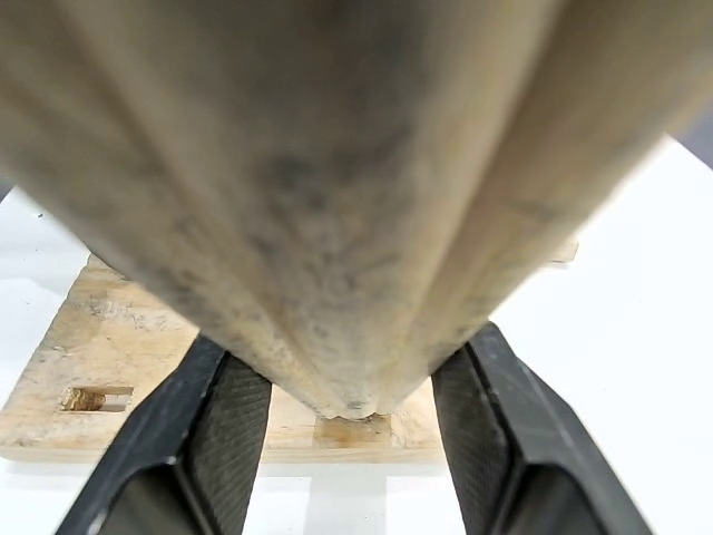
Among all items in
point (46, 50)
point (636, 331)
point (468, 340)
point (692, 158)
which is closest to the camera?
point (46, 50)

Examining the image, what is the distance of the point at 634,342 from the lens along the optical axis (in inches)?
7.57

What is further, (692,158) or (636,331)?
(692,158)

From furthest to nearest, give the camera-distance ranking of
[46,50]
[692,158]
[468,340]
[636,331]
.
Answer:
[692,158]
[636,331]
[468,340]
[46,50]

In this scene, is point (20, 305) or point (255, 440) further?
point (20, 305)

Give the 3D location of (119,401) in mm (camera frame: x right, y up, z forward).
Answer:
(-110, -54, 160)

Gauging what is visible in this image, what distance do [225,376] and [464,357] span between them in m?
0.046

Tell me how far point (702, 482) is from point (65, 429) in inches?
11.59

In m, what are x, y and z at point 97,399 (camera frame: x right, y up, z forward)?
(-0.123, -0.053, 0.162)

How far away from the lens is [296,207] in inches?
1.78

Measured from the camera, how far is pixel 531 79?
36 millimetres

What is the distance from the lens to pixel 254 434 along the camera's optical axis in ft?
0.247

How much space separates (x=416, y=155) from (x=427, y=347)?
0.130 ft

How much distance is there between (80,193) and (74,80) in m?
0.014

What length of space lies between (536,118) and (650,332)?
22.1cm

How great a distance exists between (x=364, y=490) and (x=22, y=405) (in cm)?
16.8

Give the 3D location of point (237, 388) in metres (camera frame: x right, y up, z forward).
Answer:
(-0.023, -0.020, 0.067)

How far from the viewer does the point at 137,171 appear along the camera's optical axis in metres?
0.042

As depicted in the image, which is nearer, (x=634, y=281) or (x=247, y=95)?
(x=247, y=95)

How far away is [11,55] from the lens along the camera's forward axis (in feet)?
0.109

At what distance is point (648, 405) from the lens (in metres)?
0.173

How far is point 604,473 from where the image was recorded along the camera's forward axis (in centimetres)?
5.3

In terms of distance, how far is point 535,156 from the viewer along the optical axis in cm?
4.2
